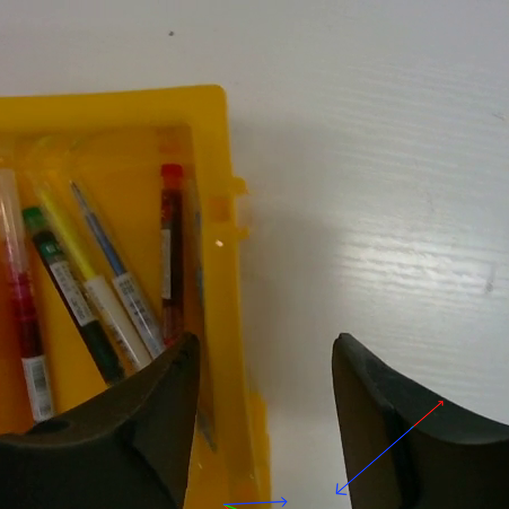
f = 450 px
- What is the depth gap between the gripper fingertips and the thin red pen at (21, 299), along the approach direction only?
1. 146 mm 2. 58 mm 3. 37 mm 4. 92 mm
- 3. 37 mm
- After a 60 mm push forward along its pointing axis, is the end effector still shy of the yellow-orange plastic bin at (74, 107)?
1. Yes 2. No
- 2. No
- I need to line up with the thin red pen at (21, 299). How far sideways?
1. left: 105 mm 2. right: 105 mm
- 1. left: 105 mm
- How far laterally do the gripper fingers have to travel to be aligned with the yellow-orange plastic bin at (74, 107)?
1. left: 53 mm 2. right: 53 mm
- 1. left: 53 mm
